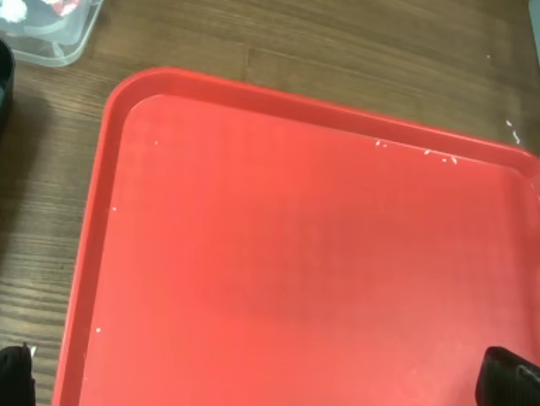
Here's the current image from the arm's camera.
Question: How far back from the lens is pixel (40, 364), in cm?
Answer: 25.5cm.

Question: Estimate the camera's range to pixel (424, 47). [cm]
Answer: 45.6cm.

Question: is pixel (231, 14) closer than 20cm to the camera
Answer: No.

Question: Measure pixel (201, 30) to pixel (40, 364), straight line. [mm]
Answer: 271mm.

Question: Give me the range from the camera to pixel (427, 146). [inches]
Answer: 15.9in.

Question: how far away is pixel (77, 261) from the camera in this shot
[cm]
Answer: 26.5cm.

